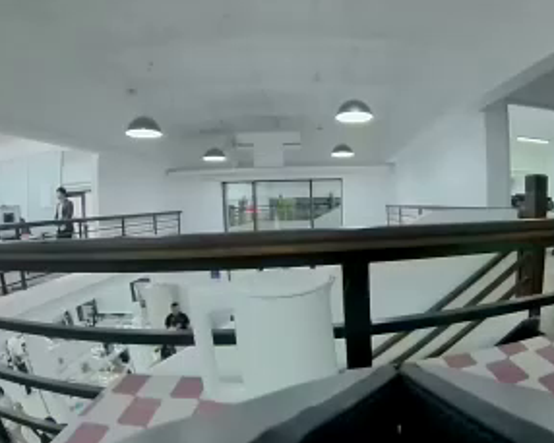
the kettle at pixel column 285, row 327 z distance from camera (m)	0.37
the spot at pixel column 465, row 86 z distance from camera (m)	2.63
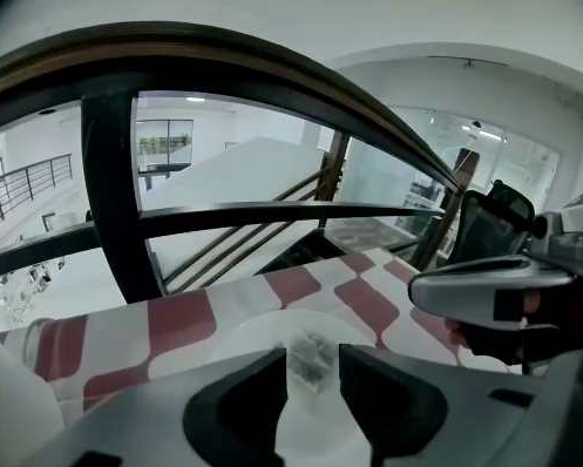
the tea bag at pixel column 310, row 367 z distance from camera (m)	0.11
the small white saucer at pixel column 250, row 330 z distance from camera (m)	0.14
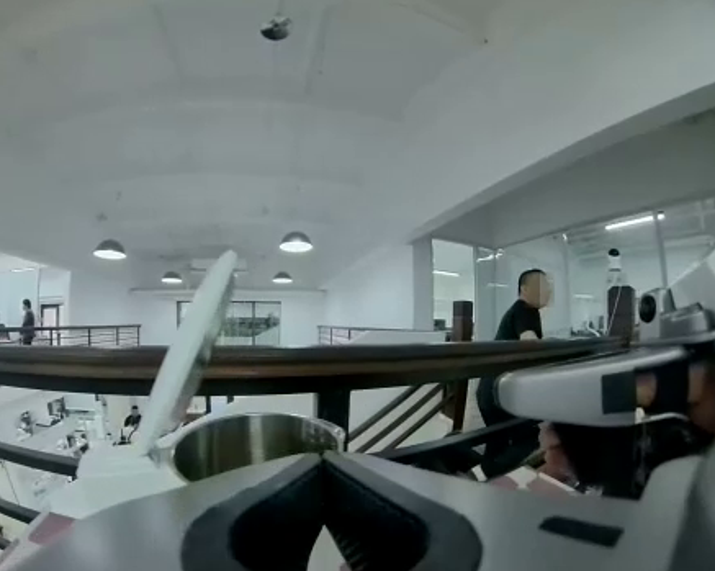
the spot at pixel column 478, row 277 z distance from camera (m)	4.01
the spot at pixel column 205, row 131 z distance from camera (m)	2.62
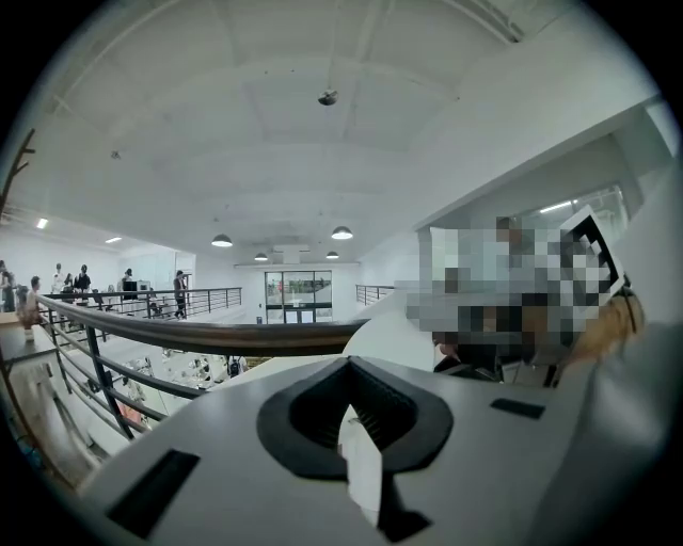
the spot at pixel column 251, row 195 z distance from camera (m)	3.41
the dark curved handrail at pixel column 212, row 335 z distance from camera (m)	0.33
